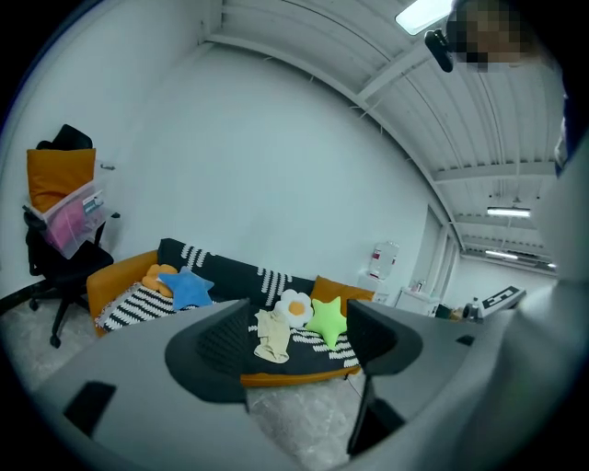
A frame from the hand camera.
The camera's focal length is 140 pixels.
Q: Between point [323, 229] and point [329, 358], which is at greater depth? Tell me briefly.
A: Point [323, 229], by depth.
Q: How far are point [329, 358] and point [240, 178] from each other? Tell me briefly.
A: 1363 mm or so.
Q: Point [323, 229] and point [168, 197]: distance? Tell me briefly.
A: Approximately 1330 mm.
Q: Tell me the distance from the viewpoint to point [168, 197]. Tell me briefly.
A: Estimated at 827 mm.
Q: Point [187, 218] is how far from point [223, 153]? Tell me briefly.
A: I'd say 583 mm.
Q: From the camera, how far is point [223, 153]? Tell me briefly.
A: It's roughly 936 mm from the lens.
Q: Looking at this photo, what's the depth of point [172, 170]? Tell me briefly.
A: 814 mm from the camera.
